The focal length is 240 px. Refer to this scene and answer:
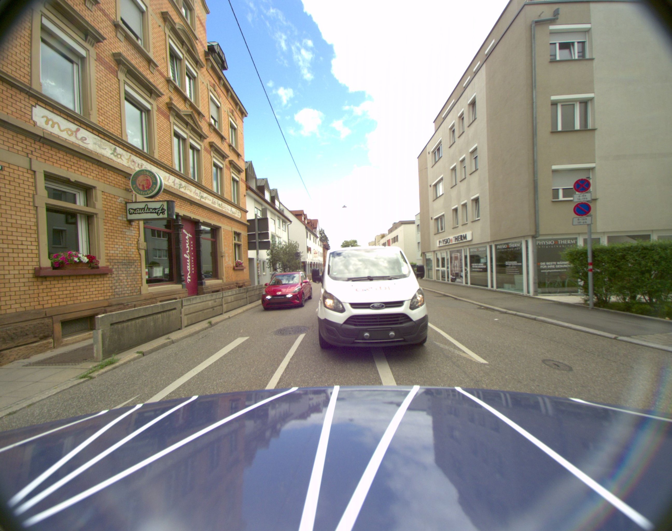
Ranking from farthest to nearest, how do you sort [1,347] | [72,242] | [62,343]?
1. [72,242]
2. [62,343]
3. [1,347]

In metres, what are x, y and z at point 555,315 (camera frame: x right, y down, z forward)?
(6.25, 1.37, 6.78)

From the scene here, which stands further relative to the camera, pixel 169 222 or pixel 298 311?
pixel 298 311

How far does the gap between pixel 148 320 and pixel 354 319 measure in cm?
473

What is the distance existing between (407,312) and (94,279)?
7188 millimetres

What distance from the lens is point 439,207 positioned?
60.2 feet

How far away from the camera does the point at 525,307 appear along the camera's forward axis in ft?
26.6

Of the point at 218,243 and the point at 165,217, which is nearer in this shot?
the point at 165,217

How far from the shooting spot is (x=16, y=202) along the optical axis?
4423 millimetres

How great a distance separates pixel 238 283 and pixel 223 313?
5.20 meters

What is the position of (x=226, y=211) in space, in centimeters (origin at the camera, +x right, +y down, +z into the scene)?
(-585, -301, 1251)

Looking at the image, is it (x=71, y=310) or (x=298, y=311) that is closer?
(x=71, y=310)

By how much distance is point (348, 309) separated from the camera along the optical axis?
141 inches

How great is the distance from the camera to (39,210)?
4.72m

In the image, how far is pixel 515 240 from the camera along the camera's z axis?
10.5m

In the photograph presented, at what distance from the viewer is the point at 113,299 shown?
6.20 meters

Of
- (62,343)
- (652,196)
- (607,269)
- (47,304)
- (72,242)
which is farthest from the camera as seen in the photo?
(652,196)

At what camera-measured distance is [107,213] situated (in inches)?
241

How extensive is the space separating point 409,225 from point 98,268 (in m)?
45.5

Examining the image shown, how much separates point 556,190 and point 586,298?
16.1 ft

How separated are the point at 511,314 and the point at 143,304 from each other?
11.3 metres

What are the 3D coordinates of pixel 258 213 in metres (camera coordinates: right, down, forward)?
(-7.64, -5.32, 22.98)

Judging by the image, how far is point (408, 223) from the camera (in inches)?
2137
